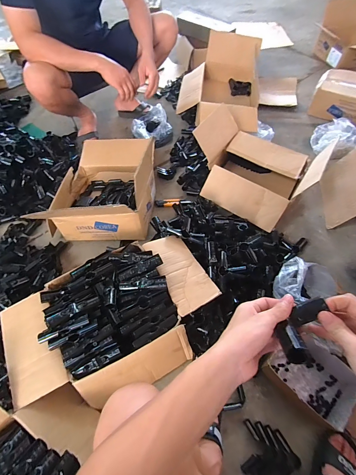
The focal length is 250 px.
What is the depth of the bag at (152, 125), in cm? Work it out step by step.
Edge pixels: (151, 107), (171, 142)
True size ~ 20.0 cm
Size in the image = sqrt((171 - 151)**2 + (142 - 107)**2) = 40 px
Depth = focal length * true size / size in the image = 250 * 20.0 / 40 = 125.0 cm
